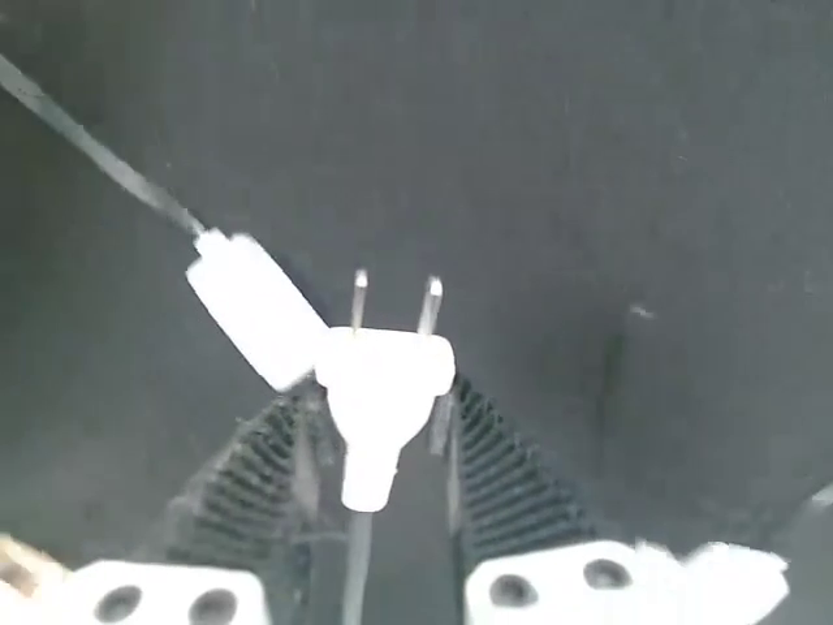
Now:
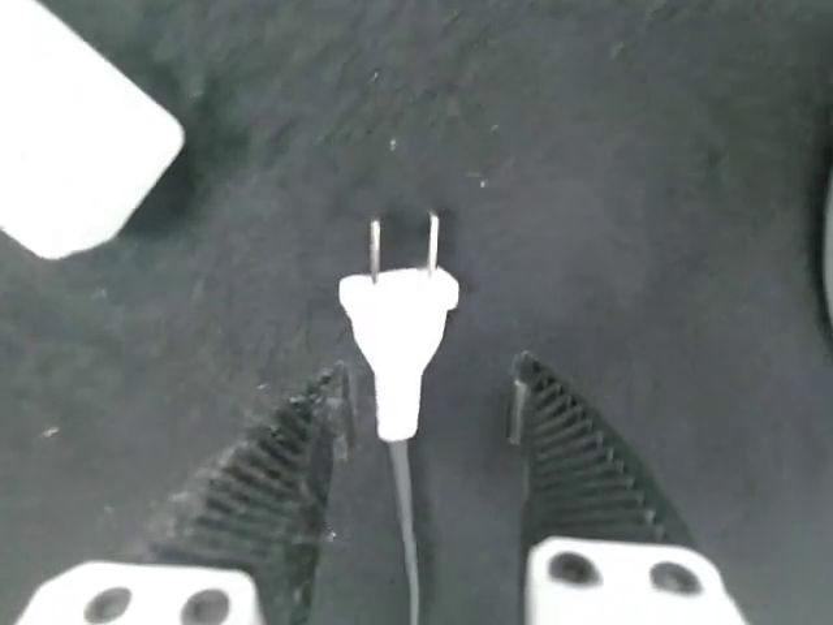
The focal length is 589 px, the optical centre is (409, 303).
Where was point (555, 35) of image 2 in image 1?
[489, 312]
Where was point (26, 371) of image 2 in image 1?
[208, 436]
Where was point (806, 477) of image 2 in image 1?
hidden
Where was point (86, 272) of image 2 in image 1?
[254, 391]
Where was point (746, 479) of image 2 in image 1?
hidden
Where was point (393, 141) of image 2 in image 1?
hidden
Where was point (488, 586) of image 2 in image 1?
[420, 598]
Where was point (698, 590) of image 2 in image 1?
on the gripper
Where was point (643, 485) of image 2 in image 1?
on the gripper
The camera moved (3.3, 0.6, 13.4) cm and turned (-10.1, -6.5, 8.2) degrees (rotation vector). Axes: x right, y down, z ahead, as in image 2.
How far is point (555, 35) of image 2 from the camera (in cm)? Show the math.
Match in image 1: (489, 312)
Lens distortion: small
Without the rotation = (489, 312) rotated by (10.1, 6.5, -8.2) degrees = (553, 190)
Shift in y = 190 − 35 = 155 px
Pixels from centre = 190 − 303 = -113 px
Depth = (focal length × move down − pixels from centre × move ahead) ÷ shift = (589 × 0.6 − (-113) × 13.4) ÷ 155 = (353.4 − (-1514.2)) ÷ 155 = 1867.6 ÷ 155 = 12.0 cm
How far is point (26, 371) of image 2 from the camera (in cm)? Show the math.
Match in image 1: (208, 436)
Lens distortion: small
Without the rotation = (208, 436) rotated by (10.1, 6.5, -8.2) degrees = (297, 349)
Shift in x = 297 − 26 = 271 px
Pixels from centre = 297 − 409 = -112 px
Depth = (focal length × move right − pixels from centre × move ahead) ÷ shift = (589 × 3.3 − (-112) × 13.4) ÷ 271 = (1943.7 − (-1500.8)) ÷ 271 = 3444.5 ÷ 271 = 12.7 cm
